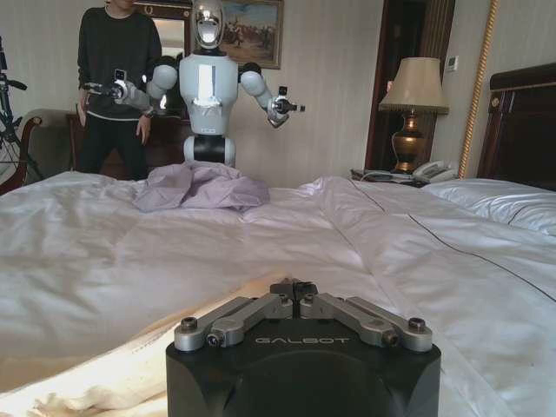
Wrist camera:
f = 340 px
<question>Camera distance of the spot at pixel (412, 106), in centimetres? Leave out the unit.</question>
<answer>207.5</answer>
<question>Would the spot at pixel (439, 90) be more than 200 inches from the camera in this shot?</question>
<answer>No.</answer>
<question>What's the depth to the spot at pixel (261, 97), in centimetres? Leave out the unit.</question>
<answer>178.9</answer>
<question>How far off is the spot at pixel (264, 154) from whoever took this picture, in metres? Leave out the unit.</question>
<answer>3.502</answer>
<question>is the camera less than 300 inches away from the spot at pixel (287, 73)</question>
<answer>Yes.</answer>
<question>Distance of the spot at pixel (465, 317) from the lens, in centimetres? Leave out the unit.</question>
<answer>44.9</answer>
